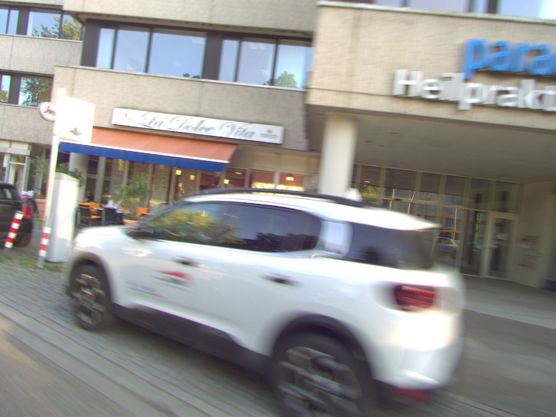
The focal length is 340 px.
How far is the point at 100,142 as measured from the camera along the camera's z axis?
11755 millimetres

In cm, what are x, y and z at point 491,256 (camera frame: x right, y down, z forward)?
(846, 183, 1342)

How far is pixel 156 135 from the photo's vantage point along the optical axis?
12335mm

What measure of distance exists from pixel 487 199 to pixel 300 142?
333 inches

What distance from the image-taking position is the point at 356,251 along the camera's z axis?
250 cm

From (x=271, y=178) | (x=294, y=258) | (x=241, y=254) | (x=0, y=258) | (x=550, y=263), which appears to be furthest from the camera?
(x=271, y=178)

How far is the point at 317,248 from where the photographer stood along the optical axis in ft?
8.42

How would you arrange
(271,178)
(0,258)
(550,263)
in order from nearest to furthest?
(0,258) < (550,263) < (271,178)

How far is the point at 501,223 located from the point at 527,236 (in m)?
1.35

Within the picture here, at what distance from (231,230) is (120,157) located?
9610mm

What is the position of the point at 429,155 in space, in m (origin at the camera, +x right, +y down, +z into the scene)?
(4.33, -1.46, 9.80)

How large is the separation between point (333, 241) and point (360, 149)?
26.8 feet

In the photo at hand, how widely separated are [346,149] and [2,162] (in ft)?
90.1

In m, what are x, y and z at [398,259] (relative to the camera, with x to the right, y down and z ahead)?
(0.84, 0.34, 2.36)

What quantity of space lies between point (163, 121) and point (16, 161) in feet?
49.4

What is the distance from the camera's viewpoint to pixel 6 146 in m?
20.4

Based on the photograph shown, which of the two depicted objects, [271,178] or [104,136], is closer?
[104,136]

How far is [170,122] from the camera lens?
39.7 feet

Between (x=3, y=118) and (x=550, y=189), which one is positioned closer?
(x=550, y=189)

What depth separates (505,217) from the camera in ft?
40.1

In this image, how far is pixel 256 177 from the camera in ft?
49.3

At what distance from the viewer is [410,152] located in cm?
973
